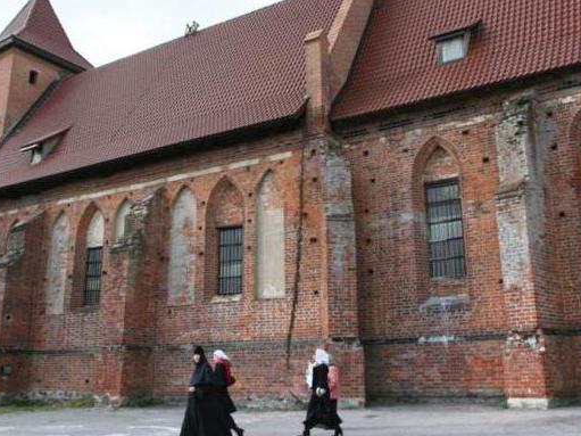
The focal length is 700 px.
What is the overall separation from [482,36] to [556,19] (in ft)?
5.56

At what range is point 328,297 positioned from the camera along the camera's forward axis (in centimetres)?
1527

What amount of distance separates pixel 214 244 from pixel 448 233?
6.18 metres

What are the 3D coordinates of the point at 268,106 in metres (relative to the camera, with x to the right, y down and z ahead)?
(-0.56, -2.89, 18.03)

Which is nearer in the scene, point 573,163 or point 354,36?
point 573,163

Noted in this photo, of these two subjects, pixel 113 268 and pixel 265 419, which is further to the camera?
pixel 113 268

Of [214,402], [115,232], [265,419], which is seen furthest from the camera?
[115,232]

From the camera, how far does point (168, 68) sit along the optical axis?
23.9m

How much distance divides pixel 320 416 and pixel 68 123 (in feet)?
57.0

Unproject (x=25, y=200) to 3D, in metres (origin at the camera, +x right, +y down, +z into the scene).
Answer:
(-8.73, -0.56, 22.65)

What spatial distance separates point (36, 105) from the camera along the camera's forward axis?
2812cm

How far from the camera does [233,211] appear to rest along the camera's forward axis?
18.3 meters

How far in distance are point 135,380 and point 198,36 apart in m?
12.8

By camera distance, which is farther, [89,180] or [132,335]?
[89,180]

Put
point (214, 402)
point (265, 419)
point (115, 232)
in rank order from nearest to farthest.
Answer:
1. point (214, 402)
2. point (265, 419)
3. point (115, 232)

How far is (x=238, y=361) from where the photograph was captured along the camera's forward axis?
55.3 ft

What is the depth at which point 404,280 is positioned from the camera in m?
15.7

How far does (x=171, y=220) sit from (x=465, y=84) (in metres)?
8.54

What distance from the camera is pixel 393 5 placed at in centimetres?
2042

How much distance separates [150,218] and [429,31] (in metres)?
8.91

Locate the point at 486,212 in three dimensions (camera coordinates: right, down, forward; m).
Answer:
(4.16, -0.13, 15.10)

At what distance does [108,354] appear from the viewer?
17.7m

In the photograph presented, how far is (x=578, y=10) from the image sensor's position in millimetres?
15948
